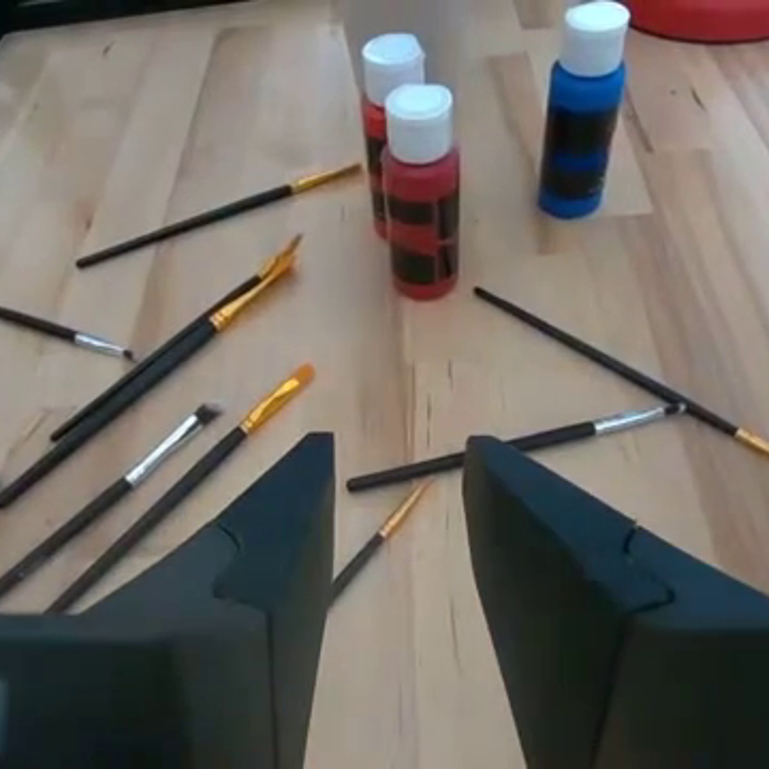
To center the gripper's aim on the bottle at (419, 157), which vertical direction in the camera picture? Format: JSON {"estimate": "up"}
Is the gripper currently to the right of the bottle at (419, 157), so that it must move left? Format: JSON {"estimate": false}
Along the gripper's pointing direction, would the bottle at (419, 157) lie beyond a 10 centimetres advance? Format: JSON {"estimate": true}
